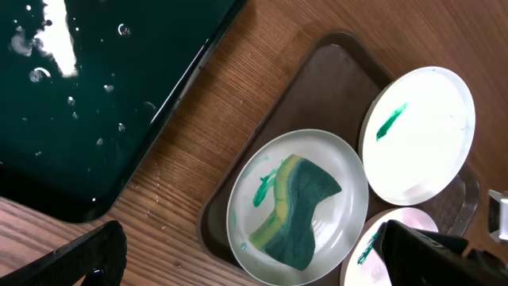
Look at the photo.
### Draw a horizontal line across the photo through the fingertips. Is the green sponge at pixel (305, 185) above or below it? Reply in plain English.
In the photo, the green sponge at pixel (305, 185) is above the fingertips.

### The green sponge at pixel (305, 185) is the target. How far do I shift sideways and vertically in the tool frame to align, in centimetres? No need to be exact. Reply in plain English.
Shift 6 cm to the right and 11 cm down.

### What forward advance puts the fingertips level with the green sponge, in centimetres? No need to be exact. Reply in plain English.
Around 18 cm to go.

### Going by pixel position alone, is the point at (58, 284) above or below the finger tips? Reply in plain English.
In the photo, the point at (58, 284) is below the finger tips.

